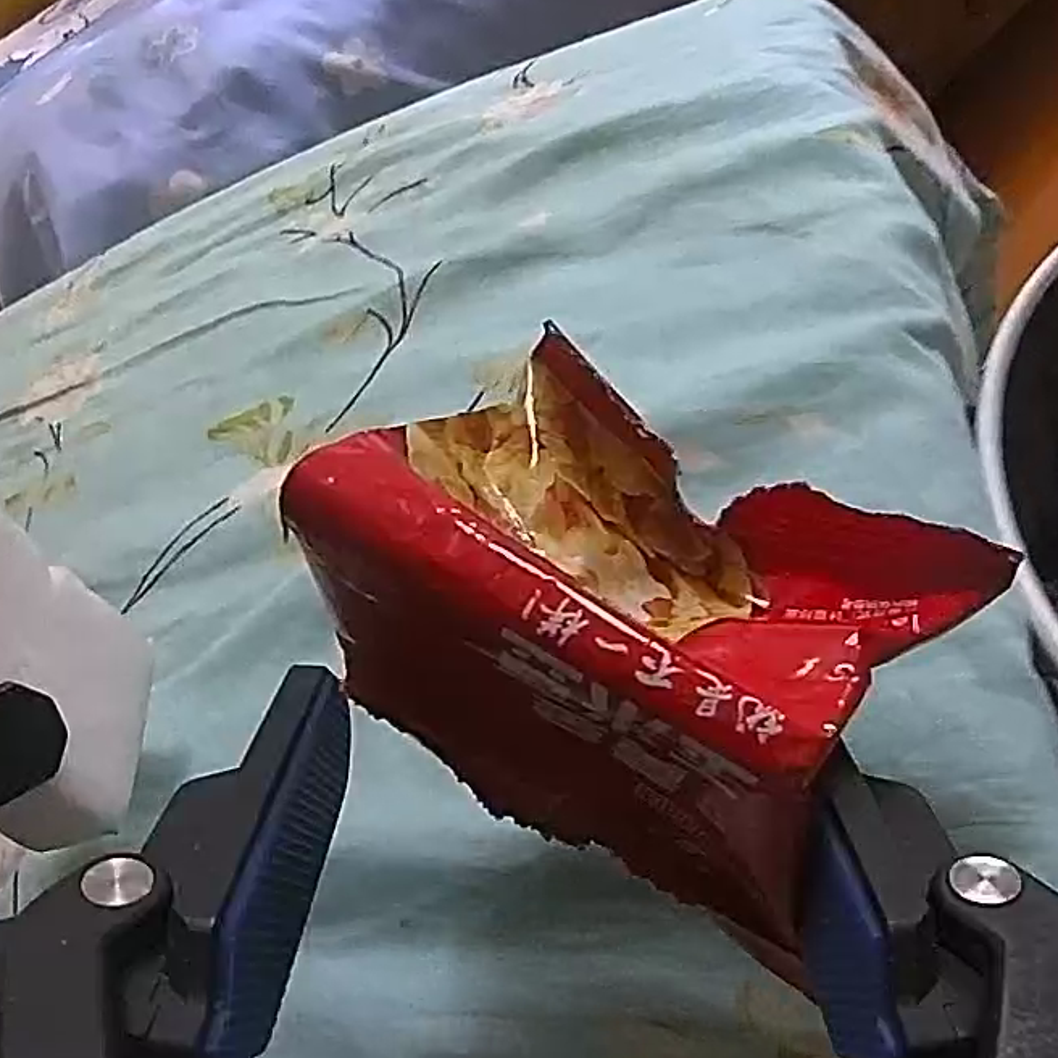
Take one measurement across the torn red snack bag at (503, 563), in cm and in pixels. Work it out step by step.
Physical size ≈ 6.3 cm
Opposite edges: (298, 459), (843, 738)
Apparent size = √((843 - 298)² + (738 - 459)²) = 612 px
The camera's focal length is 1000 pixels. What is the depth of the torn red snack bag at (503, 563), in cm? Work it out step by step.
Distance from the camera = focal length × physical size / apparent size = 1000 × 6.3 / 612 = 10.3 cm
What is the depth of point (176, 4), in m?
0.682
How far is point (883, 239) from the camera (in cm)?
23.2
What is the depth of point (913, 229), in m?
0.237
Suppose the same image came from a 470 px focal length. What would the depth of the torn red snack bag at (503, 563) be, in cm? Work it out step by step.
Distance from the camera = focal length × physical size / apparent size = 470 × 6.3 / 612 = 4.8 cm
